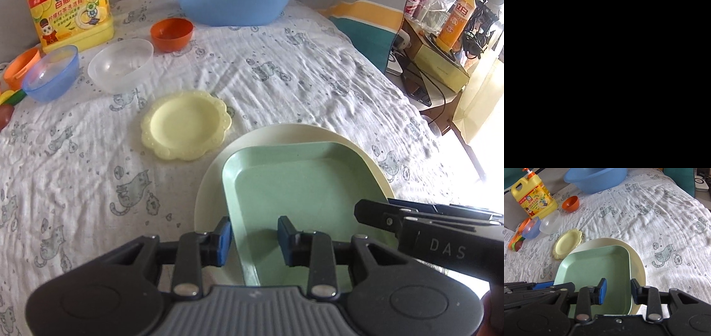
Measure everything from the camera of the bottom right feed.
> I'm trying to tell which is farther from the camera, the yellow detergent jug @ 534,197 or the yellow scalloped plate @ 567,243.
yellow detergent jug
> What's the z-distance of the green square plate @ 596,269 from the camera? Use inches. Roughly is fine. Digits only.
7
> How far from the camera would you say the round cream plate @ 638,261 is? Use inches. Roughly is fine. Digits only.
7
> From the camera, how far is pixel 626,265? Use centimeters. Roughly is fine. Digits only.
17
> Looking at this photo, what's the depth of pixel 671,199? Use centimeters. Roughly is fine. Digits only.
26
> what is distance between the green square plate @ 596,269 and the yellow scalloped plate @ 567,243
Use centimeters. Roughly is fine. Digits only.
17
